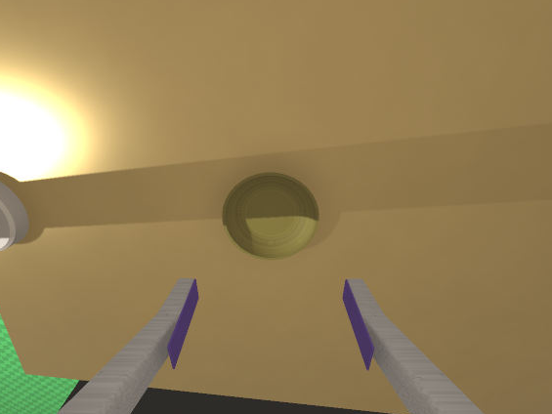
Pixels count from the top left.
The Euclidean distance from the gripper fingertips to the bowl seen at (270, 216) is 0.164 meters.
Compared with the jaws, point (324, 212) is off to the right.
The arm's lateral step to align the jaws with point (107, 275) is 0.201 meters left.
